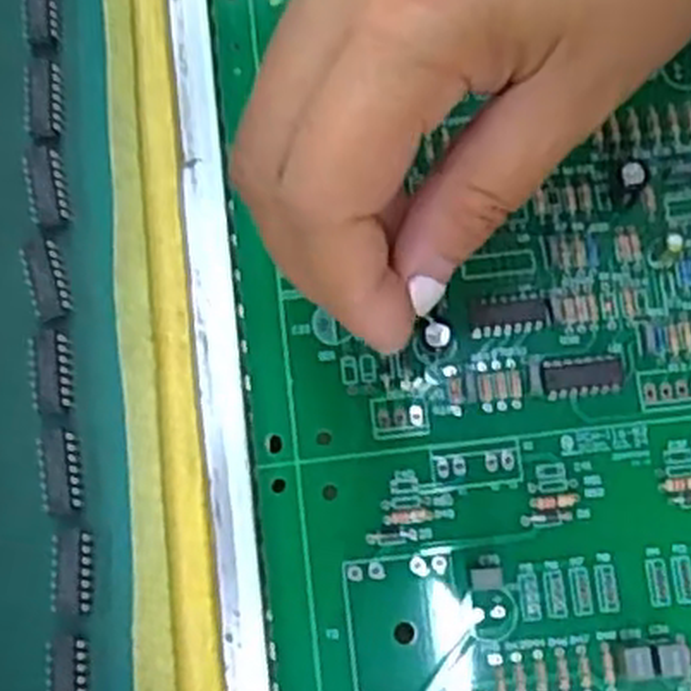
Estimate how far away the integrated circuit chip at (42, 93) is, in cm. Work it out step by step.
Opposite edges: (44, 58), (45, 139)
Real size ≈ 2.0 cm
Size in pixels = √((45 − 44)² + (139 − 58)²) = 81 px
Focal length ≈ 1000 px
Distance from the camera = focal length × real size ÷ size in pixels = 1000 × 2.0 ÷ 81 = 24.7 cm
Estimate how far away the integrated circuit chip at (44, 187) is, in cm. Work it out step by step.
Opposite edges: (41, 145), (52, 228)
Real size ≈ 2.0 cm
Size in pixels = √((52 − 41)² + (228 − 145)²) = 84 px
Distance from the camera = focal length × real size ÷ size in pixels = 1000 × 2.0 ÷ 84 = 23.8 cm
